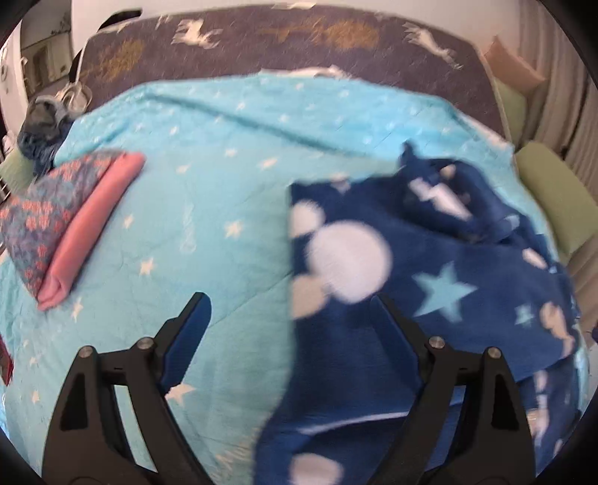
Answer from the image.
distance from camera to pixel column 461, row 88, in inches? Estimated at 21.6in.
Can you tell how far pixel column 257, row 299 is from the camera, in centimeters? Roughly 16.3cm.
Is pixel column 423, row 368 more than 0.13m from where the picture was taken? no
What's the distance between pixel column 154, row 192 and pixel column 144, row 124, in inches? It comes to 15.9in.
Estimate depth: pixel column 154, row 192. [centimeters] Looks like 25.9cm.
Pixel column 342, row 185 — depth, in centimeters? About 21.1cm from the camera.
